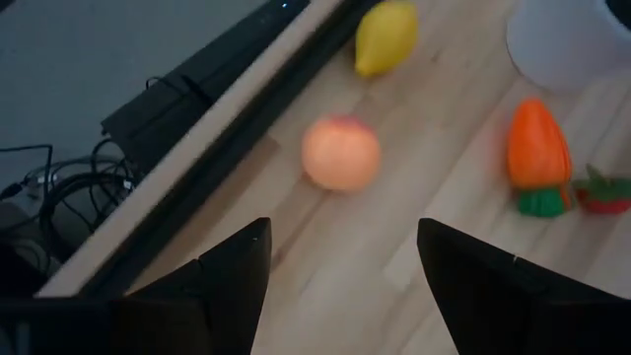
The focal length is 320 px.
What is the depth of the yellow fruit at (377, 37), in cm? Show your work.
Real size ≈ 4.4 cm
Opposite edges: (356, 37), (416, 39)
Size in the image = √((416 − 356)² + (39 − 37)²) = 60 px
Depth = focal length × real size ÷ size in the image = 320 × 4.4 ÷ 60 = 23.5 cm
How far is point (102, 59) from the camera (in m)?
1.007
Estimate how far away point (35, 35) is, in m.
0.990
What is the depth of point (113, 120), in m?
0.550
